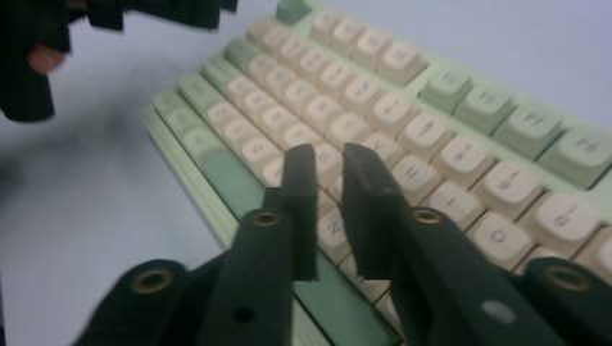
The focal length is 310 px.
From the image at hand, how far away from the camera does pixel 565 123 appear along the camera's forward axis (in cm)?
11.5

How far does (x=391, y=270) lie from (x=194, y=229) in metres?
0.121

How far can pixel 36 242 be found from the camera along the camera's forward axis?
0.614 feet

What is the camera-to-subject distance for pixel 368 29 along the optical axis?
0.564ft

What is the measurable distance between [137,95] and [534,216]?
264mm

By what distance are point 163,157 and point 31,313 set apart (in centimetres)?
10.5

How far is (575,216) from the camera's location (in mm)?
100

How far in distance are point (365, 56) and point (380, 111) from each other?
0.132 feet

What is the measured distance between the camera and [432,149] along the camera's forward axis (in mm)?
127

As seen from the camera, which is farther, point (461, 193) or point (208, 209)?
point (208, 209)

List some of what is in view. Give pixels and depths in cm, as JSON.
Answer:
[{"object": "space bar", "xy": [331, 294], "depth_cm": 11.0}]

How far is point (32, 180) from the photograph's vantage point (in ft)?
0.715

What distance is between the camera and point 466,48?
0.666 ft

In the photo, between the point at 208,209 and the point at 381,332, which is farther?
the point at 208,209

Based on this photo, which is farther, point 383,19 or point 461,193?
point 383,19

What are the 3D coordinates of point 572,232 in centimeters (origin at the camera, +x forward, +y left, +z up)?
(9.8, -8.4, -1.9)

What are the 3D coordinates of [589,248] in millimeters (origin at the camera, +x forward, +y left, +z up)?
(96, -88, -24)

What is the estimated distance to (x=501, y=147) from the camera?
12.6 centimetres
